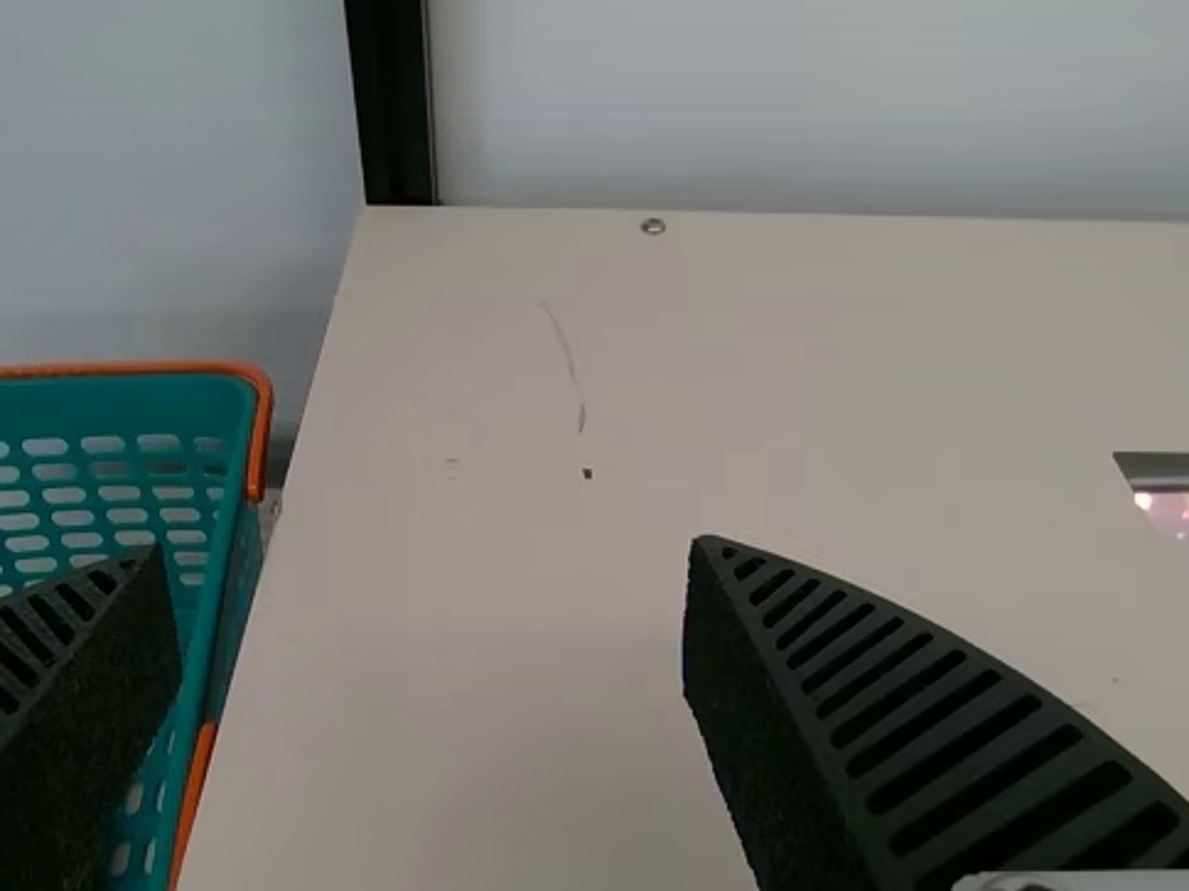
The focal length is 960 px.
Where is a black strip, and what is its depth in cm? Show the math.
Position in the image: (379, 89)
Edge pixels: (355, 95), (429, 90)
Size in the image = sqrt((429 - 355)^2 + (95 - 90)^2) = 74 px
True size: about 4.0 cm
Distance = focal length * true size / size in the image = 960 * 4.0 / 74 = 51.9 cm
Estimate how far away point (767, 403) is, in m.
0.439
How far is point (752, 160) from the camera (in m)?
0.580
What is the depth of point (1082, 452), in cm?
41.7
